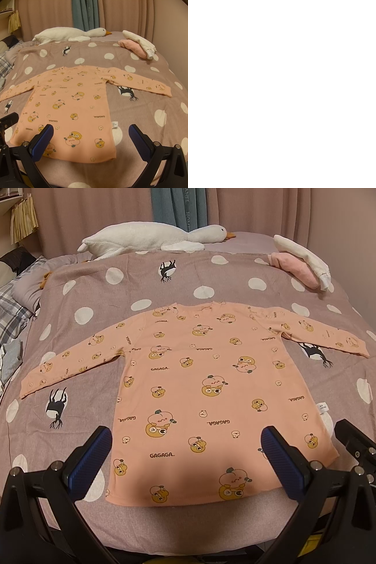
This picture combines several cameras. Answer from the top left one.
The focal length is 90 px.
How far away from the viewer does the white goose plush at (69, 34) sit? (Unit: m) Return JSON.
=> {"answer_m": 0.685}
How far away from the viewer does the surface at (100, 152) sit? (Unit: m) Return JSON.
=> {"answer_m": 0.189}
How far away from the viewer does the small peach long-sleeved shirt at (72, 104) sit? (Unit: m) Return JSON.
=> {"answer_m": 0.305}
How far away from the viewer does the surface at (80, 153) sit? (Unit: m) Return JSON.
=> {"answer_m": 0.186}
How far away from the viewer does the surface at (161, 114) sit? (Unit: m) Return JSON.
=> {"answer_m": 0.251}
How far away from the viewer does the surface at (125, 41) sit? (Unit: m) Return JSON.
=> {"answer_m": 0.537}
